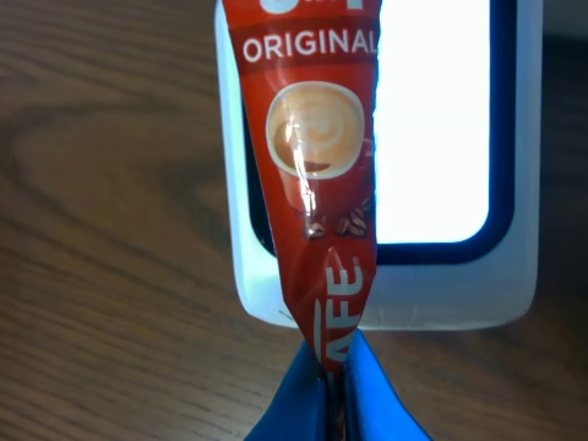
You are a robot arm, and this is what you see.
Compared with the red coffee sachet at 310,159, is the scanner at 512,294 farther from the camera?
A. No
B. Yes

B

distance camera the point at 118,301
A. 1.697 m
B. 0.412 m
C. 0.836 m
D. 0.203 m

D

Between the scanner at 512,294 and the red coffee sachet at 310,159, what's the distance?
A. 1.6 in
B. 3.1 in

B

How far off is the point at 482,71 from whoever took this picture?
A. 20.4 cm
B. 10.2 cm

B

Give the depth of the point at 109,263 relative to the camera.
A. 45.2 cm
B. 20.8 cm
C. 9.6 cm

B

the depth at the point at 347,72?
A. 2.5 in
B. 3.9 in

A

